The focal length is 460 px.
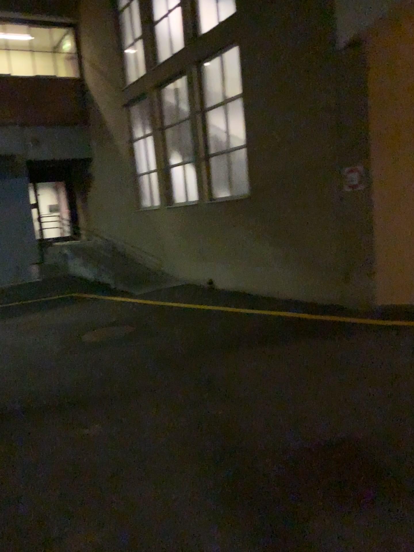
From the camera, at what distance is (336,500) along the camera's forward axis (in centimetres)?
238

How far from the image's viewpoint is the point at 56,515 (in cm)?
248

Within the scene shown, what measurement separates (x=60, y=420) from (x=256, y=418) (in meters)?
1.63

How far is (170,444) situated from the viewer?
3.14 meters

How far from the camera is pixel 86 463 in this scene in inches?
119

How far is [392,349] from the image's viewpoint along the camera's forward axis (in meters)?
4.61

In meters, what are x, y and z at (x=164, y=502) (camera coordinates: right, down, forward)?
(-0.23, 1.27, 2.49)

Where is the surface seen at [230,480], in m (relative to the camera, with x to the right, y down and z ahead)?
(0.14, 1.22, 2.63)

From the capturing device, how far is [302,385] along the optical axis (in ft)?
12.9

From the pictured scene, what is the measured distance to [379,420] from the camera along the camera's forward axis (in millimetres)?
3207

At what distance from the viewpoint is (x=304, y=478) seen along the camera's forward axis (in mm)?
2600

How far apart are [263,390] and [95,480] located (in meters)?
1.66

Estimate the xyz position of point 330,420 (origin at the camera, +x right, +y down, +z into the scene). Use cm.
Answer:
(89, 108, 327)

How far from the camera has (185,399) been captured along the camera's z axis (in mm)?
3924
